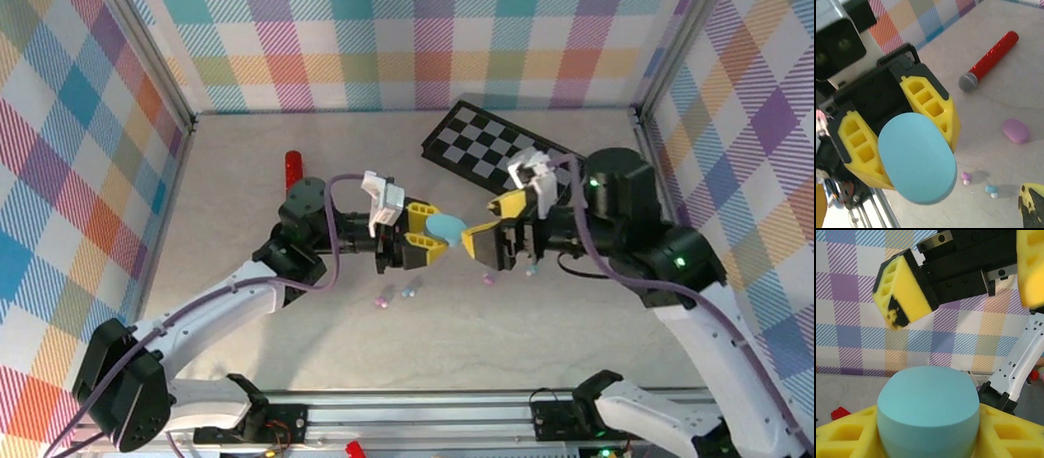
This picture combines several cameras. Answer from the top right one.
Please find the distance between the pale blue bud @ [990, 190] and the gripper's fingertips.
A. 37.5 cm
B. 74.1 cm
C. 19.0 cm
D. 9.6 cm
A. 37.5 cm
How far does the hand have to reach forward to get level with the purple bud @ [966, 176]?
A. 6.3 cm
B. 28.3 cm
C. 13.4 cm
B. 28.3 cm
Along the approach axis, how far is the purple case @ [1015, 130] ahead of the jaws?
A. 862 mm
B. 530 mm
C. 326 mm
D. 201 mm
C. 326 mm
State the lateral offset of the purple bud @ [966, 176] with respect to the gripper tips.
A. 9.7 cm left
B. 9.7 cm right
B. 9.7 cm right
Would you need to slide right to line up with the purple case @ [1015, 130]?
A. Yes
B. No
A. Yes
